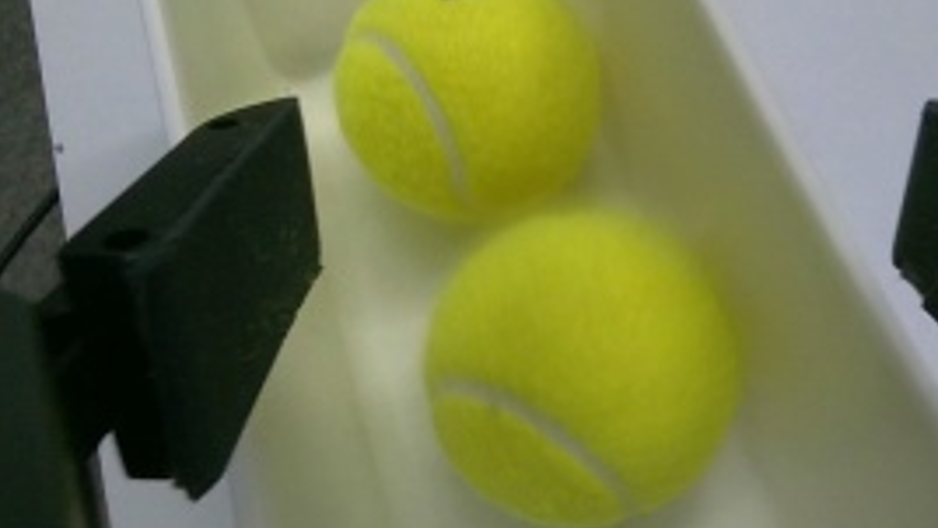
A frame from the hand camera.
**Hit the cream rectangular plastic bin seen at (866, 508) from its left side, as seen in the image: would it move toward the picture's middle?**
no

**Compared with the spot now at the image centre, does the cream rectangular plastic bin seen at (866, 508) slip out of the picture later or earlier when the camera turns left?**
earlier

